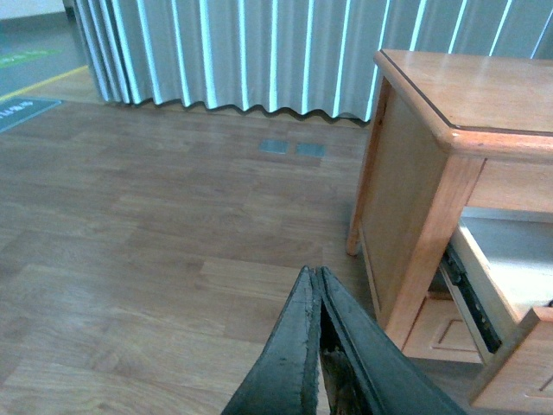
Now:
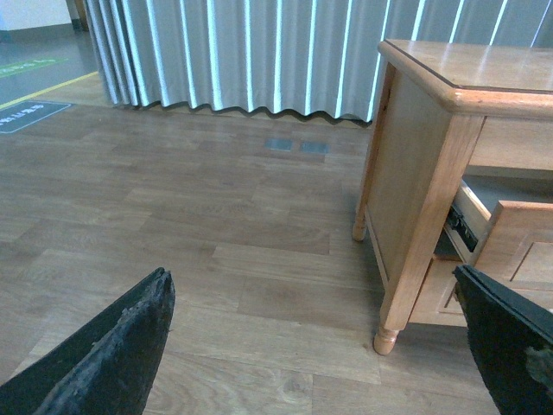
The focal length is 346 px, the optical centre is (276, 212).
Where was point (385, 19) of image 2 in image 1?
[385, 15]
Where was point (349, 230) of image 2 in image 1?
[343, 243]
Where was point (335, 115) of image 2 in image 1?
[333, 114]
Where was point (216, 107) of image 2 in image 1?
[210, 105]
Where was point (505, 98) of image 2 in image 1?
[509, 141]
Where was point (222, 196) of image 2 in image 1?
[213, 204]
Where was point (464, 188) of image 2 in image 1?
[463, 231]
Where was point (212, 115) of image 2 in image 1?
[206, 113]
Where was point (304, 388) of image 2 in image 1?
out of view
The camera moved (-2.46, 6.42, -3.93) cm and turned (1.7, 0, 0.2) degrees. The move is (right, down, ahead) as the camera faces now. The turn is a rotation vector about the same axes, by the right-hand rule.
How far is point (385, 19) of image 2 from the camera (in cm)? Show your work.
Same point in image 1: (385, 15)
Lens distortion: small
With the camera's turn undone = (385, 15) rotated by (-1.7, 0, -0.2) degrees = (383, 28)
Parallax in y = 28 - 19 = 9 px, too small to triangulate
Estimated depth ~ 160.2 cm
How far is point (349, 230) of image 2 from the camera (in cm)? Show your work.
Same point in image 1: (343, 243)
Lens distortion: small
With the camera's turn undone = (343, 243) rotated by (-1.7, 0, -0.2) degrees = (343, 253)
Parallax in y = 253 - 230 = 23 px
Pixels from centre = 253 - 212 = 41 px
Depth = (focal length * move down - pixels from centre * move ahead) / parallax = (346 * 6.42 - 41 * (-3.93)) / 23 = (2221.32 - (-161.13)) / 23 = 2382.45 / 23 = 103.6 cm
